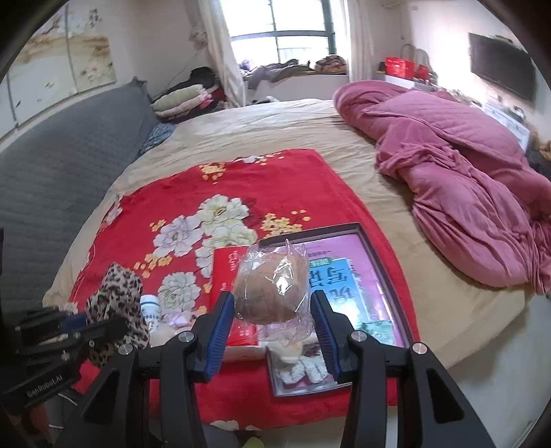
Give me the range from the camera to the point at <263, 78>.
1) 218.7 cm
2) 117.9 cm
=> 1
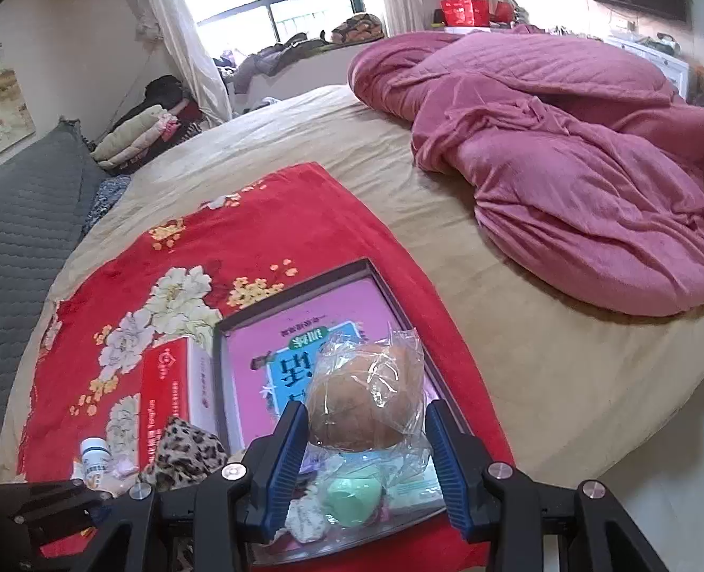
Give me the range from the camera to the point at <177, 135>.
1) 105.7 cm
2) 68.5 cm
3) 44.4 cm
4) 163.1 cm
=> 4
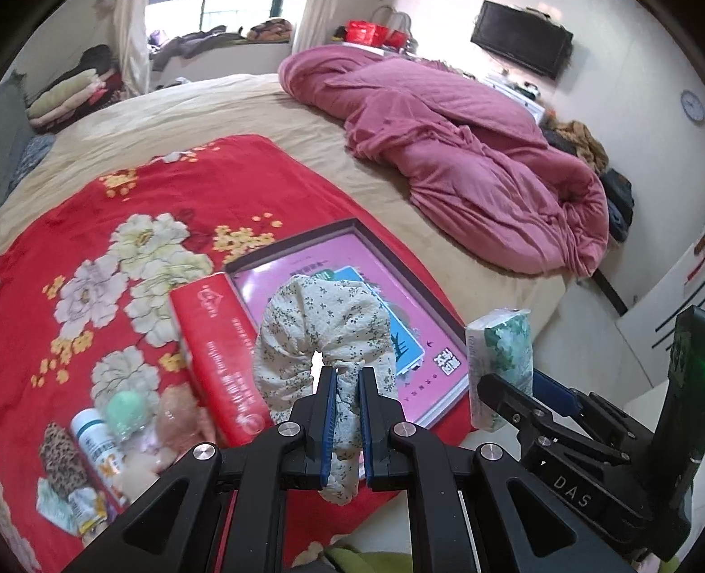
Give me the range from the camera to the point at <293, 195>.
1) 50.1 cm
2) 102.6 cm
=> 1
